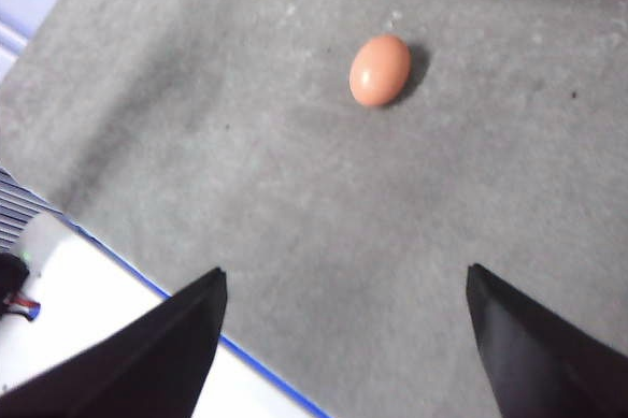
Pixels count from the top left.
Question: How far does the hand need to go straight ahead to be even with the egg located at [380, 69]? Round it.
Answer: 0.26m

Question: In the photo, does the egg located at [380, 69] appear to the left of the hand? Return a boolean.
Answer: false

